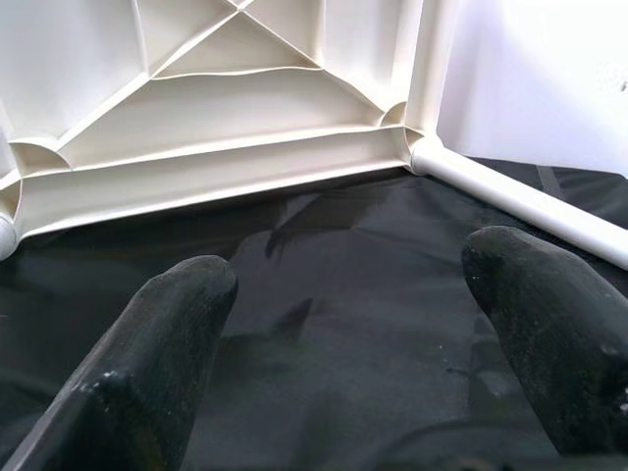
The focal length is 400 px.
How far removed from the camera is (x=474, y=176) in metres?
0.427

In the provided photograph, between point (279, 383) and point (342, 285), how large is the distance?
94mm

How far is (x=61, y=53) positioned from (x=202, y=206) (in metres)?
0.169

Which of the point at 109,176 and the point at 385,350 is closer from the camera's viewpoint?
the point at 385,350

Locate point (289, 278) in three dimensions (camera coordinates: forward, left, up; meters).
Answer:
(0.308, 0.019, -0.036)

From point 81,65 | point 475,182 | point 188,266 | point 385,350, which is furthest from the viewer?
point 475,182

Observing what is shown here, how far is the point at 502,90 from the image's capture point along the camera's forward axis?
0.519 m

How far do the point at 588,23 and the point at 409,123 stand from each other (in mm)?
231

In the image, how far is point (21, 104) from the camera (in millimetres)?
284

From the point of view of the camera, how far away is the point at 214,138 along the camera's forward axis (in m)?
0.379

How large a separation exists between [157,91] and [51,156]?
0.097 meters

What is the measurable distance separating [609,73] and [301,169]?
1.272ft

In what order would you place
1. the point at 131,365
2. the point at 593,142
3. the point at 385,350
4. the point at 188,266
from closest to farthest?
the point at 131,365 → the point at 188,266 → the point at 385,350 → the point at 593,142

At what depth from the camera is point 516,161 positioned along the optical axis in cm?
54.5

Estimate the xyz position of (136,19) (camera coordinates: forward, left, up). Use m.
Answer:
(0.304, 0.136, 0.164)

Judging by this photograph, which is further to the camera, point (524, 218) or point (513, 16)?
point (513, 16)

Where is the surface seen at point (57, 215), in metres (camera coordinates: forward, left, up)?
(0.327, 0.212, 0.014)

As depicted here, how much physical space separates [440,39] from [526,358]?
49.2 centimetres

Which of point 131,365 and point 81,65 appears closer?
point 131,365

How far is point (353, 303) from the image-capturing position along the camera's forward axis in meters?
0.282

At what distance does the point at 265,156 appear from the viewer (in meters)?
0.426

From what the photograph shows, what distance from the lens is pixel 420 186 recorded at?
449mm

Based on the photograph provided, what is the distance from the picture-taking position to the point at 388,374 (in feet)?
0.757
